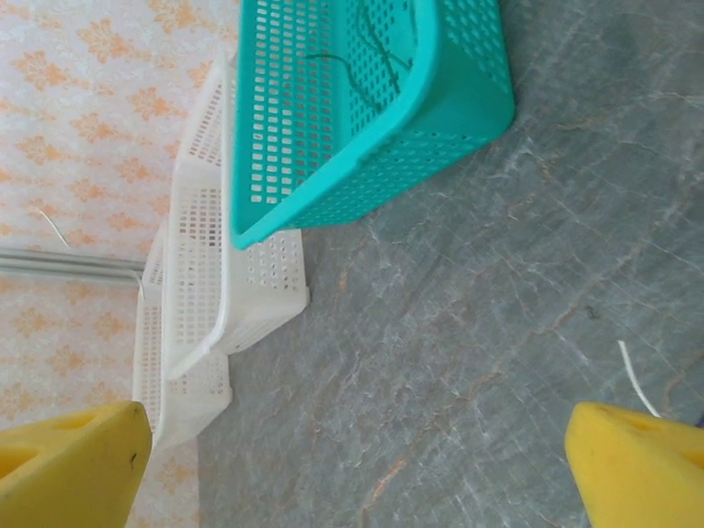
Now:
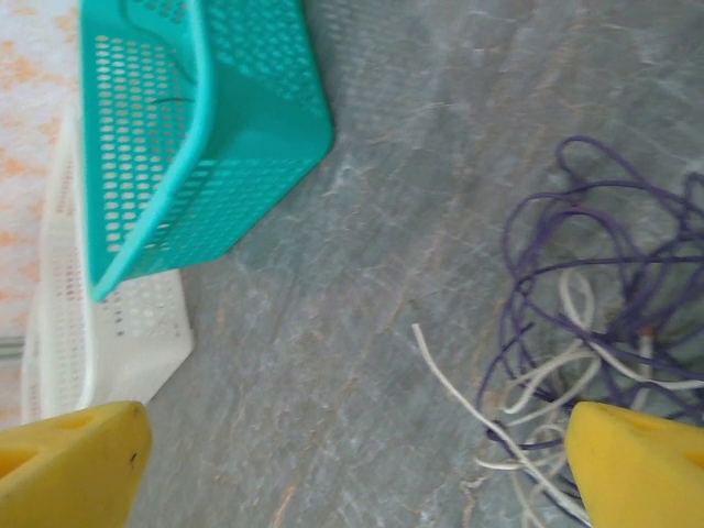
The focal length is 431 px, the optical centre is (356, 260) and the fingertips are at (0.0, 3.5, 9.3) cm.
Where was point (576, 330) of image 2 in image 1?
out of view
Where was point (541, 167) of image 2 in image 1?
out of view
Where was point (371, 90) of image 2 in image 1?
[573, 69]
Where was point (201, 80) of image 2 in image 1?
[427, 46]
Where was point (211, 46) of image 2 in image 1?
[439, 8]
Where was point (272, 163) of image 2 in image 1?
[450, 137]
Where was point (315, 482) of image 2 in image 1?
[431, 463]
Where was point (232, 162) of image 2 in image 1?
[417, 132]
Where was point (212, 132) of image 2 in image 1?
[423, 101]
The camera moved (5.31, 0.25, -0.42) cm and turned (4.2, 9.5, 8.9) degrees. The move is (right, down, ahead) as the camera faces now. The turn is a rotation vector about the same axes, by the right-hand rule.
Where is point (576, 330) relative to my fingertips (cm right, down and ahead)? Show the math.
Same point in image 1: out of view, so can't triangulate
Estimated depth ≈ 16.5 cm
Right of the camera = (x − centre x) × depth / focal length = (576 − 356) × 16.5 / 431 = 8.4 cm
Down from the camera = (y − centre y) × depth / focal length = (330 − 260) × 16.5 / 431 = 2.7 cm
Offset = (right, down, depth) − fingertips = (8.4, 2.7, 16.5) − (0.0, 3.5, 9.3) = (8.4, -0.8, 7.2) cm
Would the fingertips close on that exact spot? no
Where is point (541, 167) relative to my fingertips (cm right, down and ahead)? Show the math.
Same point in image 1: out of view, so can't triangulate
Estimated depth ≈ 18.1 cm
Right of the camera = (x − centre x) × depth / focal length = (541 − 356) × 18.1 / 431 = 7.8 cm
Down from the camera = (y − centre y) × depth / focal length = (167 − 260) × 18.1 / 431 = -3.9 cm
Offset = (right, down, depth) − fingertips = (7.8, -3.9, 18.1) − (0.0, 3.5, 9.3) = (7.8, -7.4, 8.8) cm
Would the fingertips close on that exact spot? no
